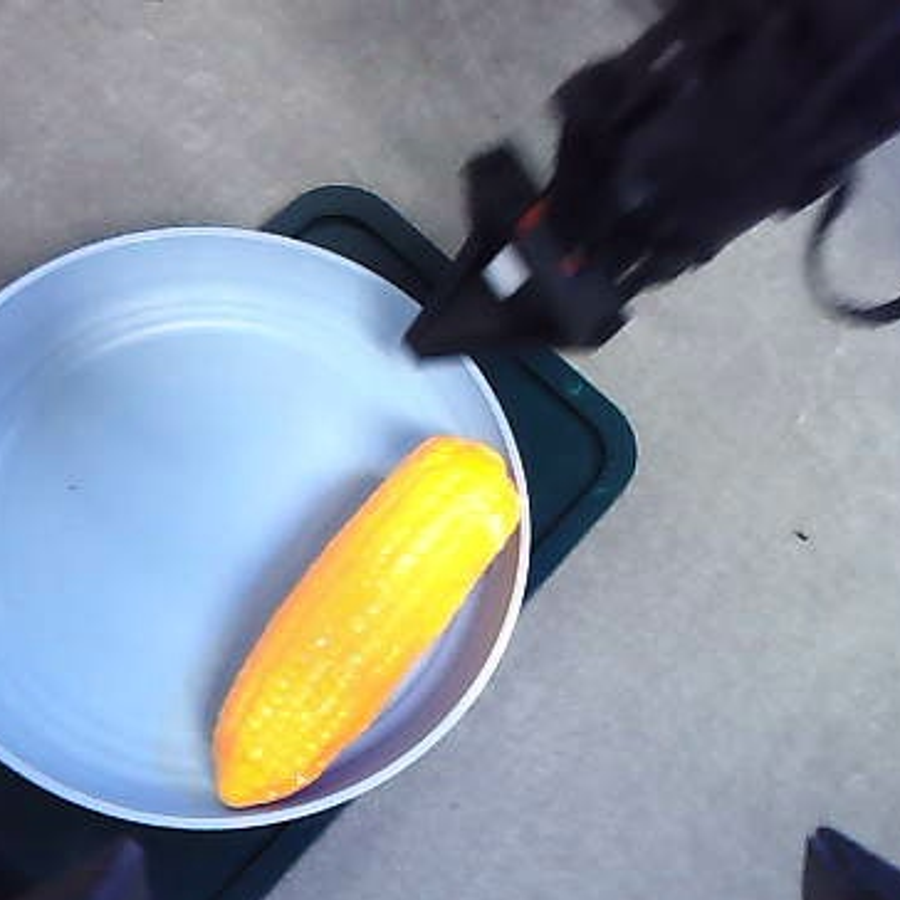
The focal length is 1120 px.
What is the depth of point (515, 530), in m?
0.38
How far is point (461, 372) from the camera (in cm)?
39.4
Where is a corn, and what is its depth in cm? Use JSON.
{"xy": [391, 579], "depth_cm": 35.3}
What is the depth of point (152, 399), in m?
0.40
